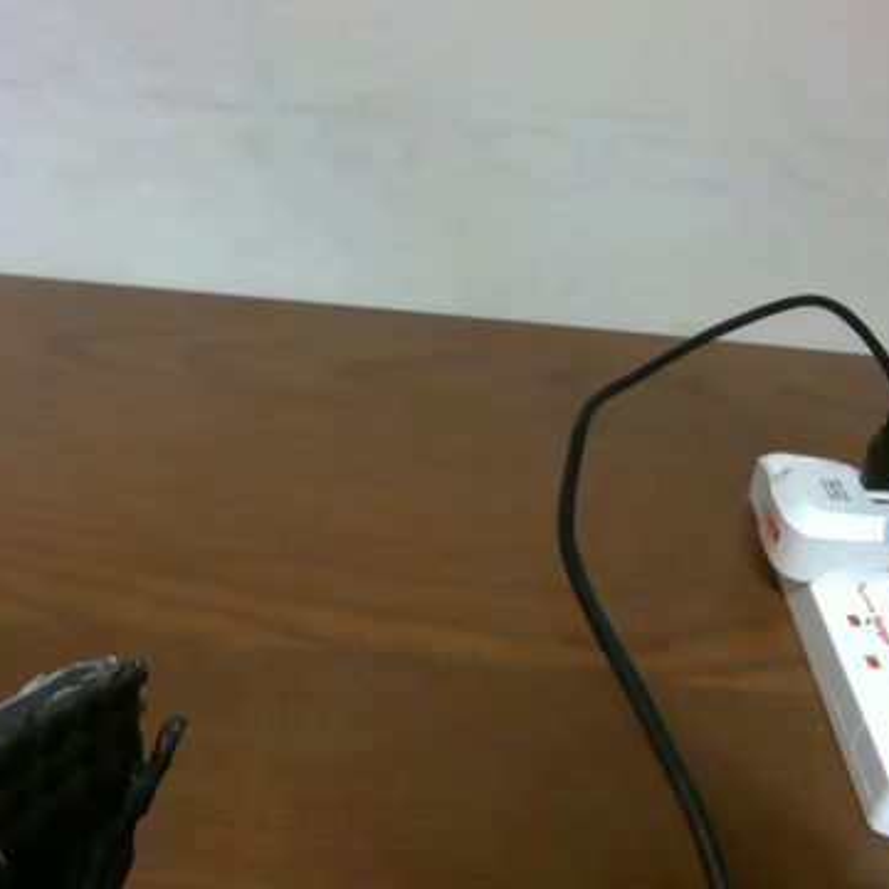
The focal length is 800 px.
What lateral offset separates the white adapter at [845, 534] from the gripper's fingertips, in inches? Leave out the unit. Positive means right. 5.2
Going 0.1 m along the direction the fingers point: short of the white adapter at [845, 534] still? Yes.
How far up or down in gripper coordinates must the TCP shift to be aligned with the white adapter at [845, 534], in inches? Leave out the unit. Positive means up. -4.0
